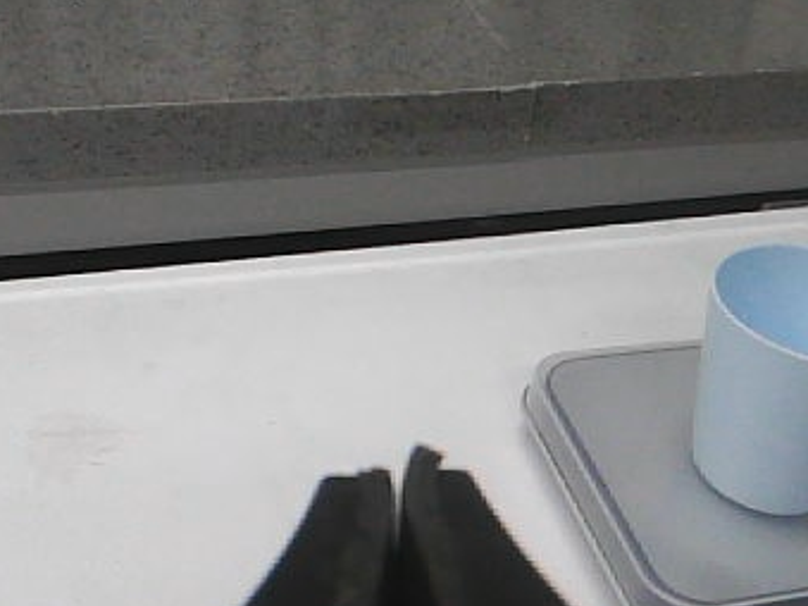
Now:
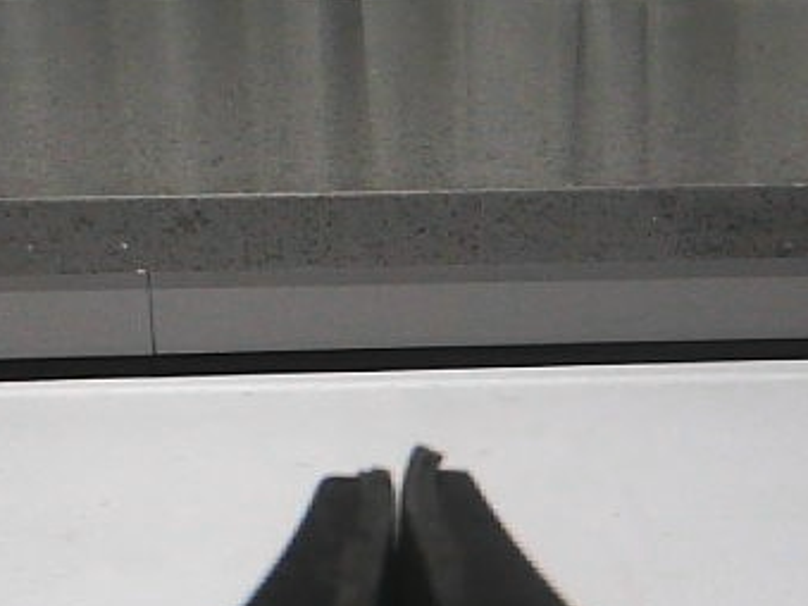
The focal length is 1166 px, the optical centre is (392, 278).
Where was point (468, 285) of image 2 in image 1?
[130, 191]
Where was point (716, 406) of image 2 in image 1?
[363, 298]
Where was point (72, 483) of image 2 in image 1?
out of view
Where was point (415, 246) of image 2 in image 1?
[73, 161]
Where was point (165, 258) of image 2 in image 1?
out of view
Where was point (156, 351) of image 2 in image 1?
out of view
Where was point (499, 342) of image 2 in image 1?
[165, 240]
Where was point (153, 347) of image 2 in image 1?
out of view
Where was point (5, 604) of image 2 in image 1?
out of view
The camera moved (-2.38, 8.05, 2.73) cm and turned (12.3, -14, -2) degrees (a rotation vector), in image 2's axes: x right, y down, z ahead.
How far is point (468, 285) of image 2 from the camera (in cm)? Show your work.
In image 1: (130, 191)
Lens distortion: small
Corrected for the turn = (130, 191) rotated by (-12.3, 14, 2) degrees = (418, 439)
Parallax in y = 439 - 285 = 154 px
Pixels from centre = 439 - 278 = 161 px
Depth = (focal length * move down - pixels from centre * move ahead) / parallax = (1166 * 8.05 - 161 * 2.73) / 154 = (9386.3 - 439.53) / 154 = 8946.77 / 154 = 58.1 cm
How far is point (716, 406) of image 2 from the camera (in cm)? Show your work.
In image 1: (363, 298)
Lens distortion: small
Corrected for the turn = (363, 298) rotated by (-12.3, 14, 2) degrees = (651, 562)
Parallax in y = 562 - 406 = 156 px
Pixels from centre = 562 - 278 = 284 px
Depth = (focal length * move down - pixels from centre * move ahead) / parallax = (1166 * 8.05 - 284 * 2.73) / 156 = (9386.3 - 775.32) / 156 = 8610.98 / 156 = 55.2 cm
